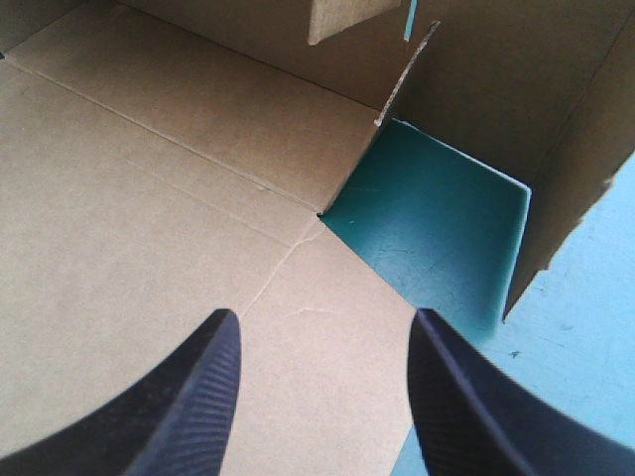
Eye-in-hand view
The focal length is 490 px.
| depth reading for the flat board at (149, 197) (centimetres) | 30.1 |
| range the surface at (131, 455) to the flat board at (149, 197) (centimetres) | 25.4 |
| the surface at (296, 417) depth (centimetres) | 23.5 |
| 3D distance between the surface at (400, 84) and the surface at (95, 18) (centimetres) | 26.4 |
